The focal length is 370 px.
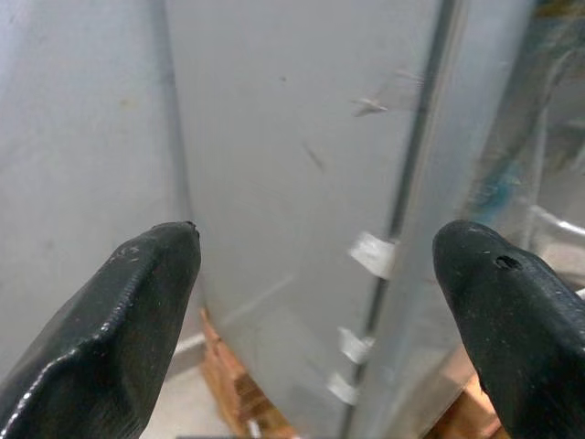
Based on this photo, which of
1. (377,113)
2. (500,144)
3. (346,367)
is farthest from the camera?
(346,367)

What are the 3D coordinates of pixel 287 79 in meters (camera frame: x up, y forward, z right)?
(0.134, 0.354, -0.010)

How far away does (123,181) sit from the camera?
59.9 cm

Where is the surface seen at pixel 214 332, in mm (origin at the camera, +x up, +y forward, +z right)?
(-249, 817, -185)

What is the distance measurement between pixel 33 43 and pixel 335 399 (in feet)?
1.866

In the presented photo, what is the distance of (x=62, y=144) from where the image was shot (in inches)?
20.51

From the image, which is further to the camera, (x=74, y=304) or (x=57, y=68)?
(x=57, y=68)

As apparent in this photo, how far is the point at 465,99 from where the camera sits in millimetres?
224

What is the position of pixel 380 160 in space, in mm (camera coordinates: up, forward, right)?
(45, 288, 64)

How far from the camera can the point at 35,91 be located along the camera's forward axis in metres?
0.473

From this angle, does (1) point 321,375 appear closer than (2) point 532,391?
No

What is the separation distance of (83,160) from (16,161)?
80 millimetres

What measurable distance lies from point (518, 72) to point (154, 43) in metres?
0.484

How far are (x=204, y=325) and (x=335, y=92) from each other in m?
0.697

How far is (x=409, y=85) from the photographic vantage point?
0.250 meters

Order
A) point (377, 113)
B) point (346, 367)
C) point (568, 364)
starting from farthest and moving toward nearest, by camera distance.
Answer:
point (346, 367)
point (377, 113)
point (568, 364)

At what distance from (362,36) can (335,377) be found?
36.2 centimetres

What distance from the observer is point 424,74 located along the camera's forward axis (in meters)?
0.239

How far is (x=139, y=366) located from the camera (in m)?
0.065

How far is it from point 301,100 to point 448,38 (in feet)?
0.502

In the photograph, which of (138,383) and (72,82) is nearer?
(138,383)

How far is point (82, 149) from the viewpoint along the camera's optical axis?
1.770 ft

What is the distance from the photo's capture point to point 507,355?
0.228 ft
